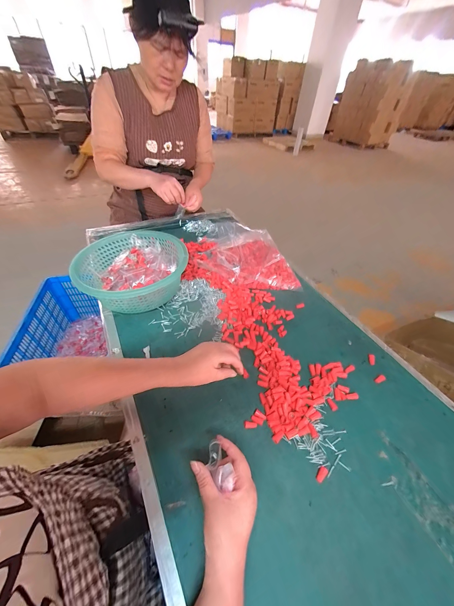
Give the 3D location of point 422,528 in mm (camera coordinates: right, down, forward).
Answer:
(287, 331, 334)

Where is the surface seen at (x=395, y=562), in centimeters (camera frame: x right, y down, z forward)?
(23.2, 35.6, 31.2)

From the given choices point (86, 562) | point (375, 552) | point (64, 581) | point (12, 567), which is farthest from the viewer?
point (375, 552)

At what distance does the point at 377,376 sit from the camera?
507 mm

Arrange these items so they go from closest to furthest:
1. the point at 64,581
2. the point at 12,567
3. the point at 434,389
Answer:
the point at 12,567
the point at 64,581
the point at 434,389

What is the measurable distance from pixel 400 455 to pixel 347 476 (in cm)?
11.3

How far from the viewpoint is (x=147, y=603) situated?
13.51 inches

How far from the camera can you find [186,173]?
1079mm

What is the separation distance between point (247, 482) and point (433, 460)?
35.6 cm

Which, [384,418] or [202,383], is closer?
[202,383]

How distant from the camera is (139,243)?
687 mm

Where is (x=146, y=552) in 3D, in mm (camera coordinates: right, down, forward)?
(-128, 394, 359)

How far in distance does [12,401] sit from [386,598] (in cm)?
52.9

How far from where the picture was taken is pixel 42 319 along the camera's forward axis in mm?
1253

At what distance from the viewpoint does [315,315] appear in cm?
63.3

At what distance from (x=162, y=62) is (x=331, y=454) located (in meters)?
1.16

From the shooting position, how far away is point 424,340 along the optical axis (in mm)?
1111

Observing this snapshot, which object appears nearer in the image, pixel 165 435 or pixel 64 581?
pixel 64 581

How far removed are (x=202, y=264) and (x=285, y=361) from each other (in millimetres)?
399

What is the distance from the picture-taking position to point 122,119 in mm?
834

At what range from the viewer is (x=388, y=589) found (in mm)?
292

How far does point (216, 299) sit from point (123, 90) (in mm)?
877

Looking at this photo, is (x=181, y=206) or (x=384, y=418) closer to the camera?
(x=384, y=418)
